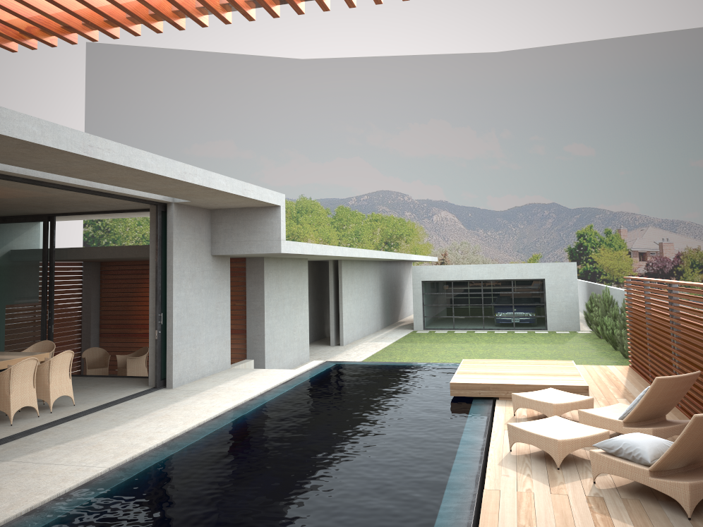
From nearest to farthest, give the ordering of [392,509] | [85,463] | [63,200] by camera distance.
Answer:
[392,509] < [85,463] < [63,200]

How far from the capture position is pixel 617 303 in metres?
21.0

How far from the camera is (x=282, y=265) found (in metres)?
16.3

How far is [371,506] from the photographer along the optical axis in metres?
5.48

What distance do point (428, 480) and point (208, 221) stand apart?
7.80 metres

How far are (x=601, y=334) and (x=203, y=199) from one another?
1536 cm

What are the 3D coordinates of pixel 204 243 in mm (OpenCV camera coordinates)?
(-2881, -404, 12213)

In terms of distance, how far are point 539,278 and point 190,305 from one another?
17906 mm

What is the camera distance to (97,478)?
251 inches

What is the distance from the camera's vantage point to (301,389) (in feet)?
35.3

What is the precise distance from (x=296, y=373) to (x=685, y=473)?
7.99m

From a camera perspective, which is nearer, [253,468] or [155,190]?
[253,468]

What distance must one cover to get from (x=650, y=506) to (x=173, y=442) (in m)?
5.13

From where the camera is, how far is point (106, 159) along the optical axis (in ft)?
22.6

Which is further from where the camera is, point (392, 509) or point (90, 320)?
point (90, 320)

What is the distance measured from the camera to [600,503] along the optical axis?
5.42m

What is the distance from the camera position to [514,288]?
1039 inches

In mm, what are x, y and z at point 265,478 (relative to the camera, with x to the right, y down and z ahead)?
(-834, 2083, 6250)

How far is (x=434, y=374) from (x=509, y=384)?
2.57 meters

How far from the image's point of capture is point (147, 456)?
7083mm

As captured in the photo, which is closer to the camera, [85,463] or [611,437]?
[85,463]

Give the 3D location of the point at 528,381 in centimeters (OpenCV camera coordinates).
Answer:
(270, 179, 969)

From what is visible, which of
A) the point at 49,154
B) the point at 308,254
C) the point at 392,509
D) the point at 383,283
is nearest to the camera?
the point at 392,509
